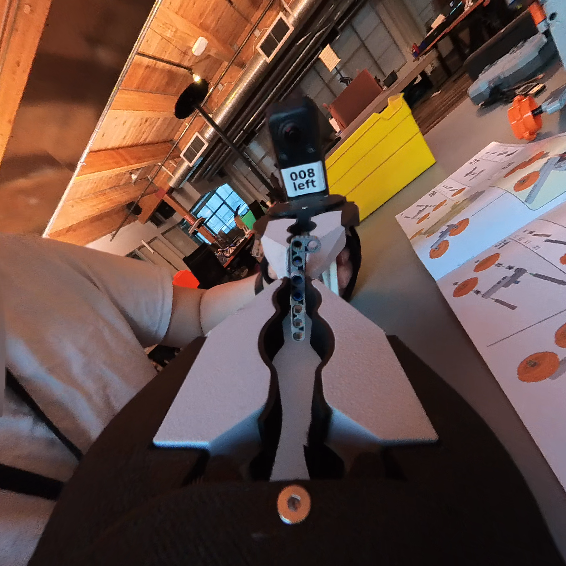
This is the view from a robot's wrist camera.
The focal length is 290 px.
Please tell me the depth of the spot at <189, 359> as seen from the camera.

3 inches from the camera.

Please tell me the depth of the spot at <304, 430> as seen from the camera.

8 inches from the camera.

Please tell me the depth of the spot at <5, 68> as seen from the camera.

108 inches from the camera.

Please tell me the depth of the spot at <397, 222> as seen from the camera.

14 inches from the camera.

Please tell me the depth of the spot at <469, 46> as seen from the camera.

181 inches from the camera.

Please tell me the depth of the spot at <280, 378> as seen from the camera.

11 inches from the camera.

